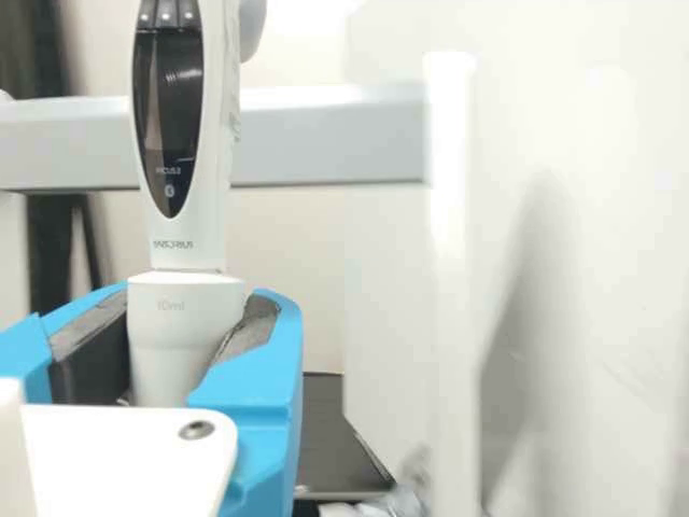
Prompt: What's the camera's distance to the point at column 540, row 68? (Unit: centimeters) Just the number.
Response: 25.6

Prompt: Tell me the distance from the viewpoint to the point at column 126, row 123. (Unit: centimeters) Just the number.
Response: 26.5

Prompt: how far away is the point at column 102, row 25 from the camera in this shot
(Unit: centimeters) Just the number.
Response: 109.5

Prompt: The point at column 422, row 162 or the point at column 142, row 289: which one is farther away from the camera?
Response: point at column 422, row 162

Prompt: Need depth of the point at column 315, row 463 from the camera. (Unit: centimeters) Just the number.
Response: 57.9

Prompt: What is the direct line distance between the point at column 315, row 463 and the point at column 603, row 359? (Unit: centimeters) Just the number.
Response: 42.8

